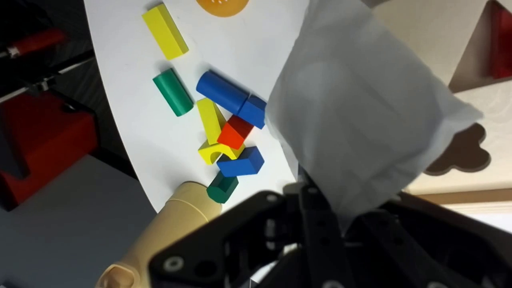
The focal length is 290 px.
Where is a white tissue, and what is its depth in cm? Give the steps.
Position in the image: (367, 117)
Endpoints: (294, 154), (407, 47)
Span in the image = sqrt((407 - 294)^2 + (154 - 47)^2) = 156 px
Real span ≈ 6.4 cm
Depth = focal length * real span / span in the image = 290 * 6.4 / 156 = 11.9 cm
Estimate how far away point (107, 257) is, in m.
1.693
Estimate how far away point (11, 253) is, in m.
1.569
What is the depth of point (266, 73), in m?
0.353
